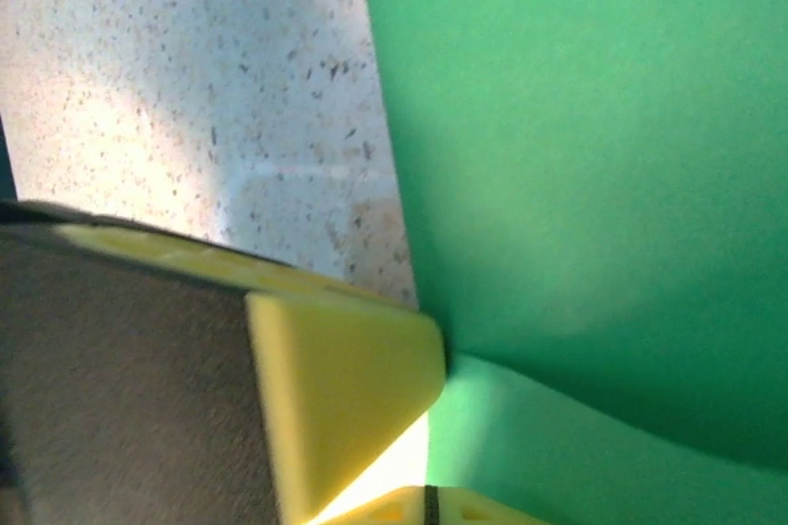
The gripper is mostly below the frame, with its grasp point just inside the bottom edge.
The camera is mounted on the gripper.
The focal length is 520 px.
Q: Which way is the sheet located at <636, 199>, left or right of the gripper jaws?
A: Pretty sure it's right.
